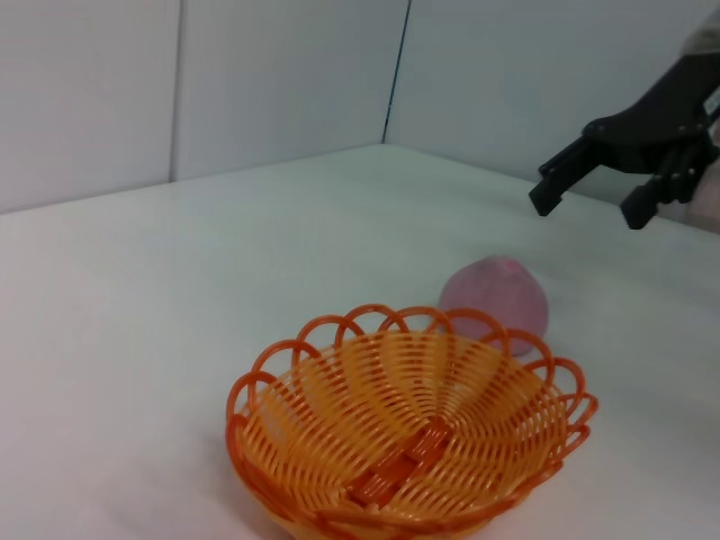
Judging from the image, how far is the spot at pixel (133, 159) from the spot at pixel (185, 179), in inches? Close to 2.6 in.
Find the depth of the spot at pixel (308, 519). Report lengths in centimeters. Estimated at 23.3 cm.
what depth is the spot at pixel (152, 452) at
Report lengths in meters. About 0.289 m from the camera.
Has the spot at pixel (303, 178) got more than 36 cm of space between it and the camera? yep
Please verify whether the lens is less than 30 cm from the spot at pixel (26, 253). nope
